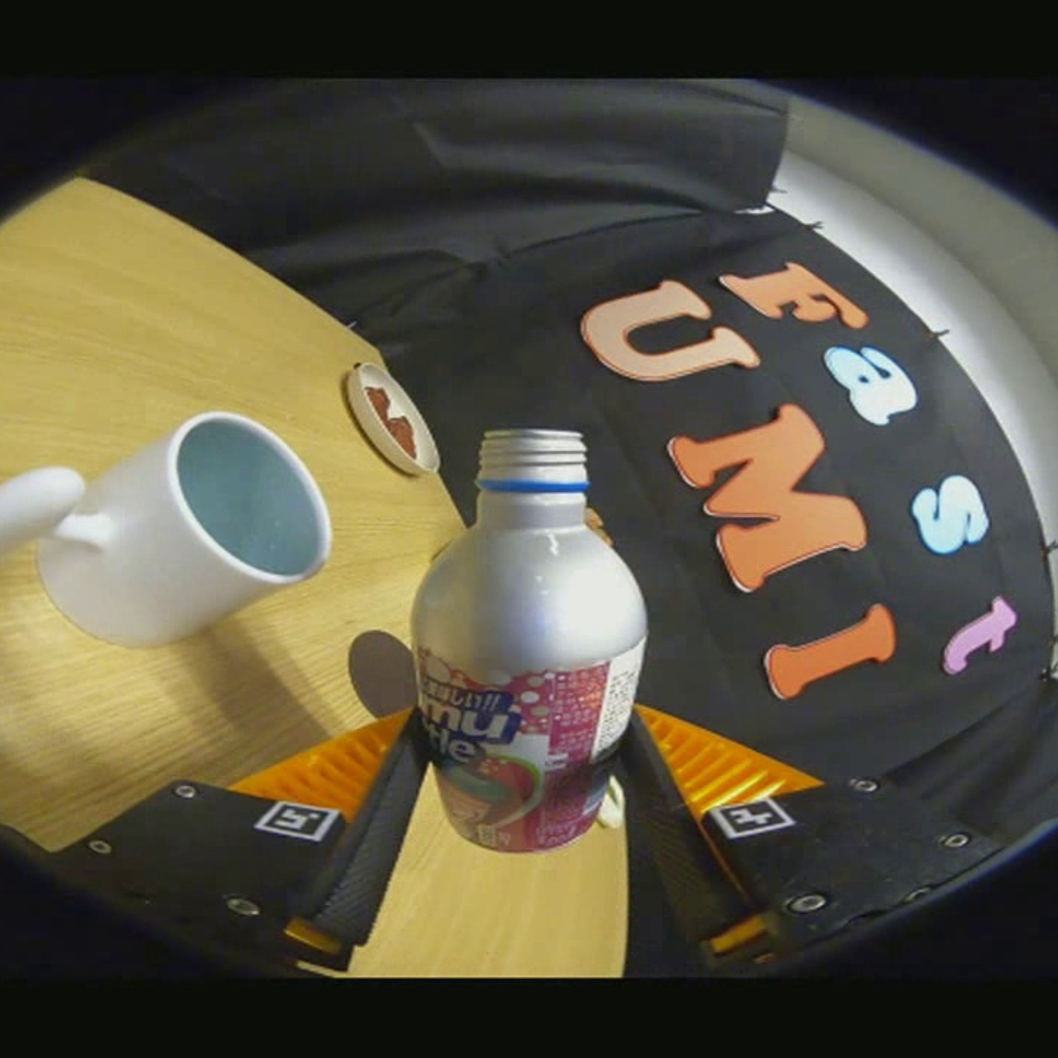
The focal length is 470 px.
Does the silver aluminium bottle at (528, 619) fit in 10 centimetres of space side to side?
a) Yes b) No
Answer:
a) Yes
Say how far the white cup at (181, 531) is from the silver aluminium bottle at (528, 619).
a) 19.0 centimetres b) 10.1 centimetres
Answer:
b) 10.1 centimetres
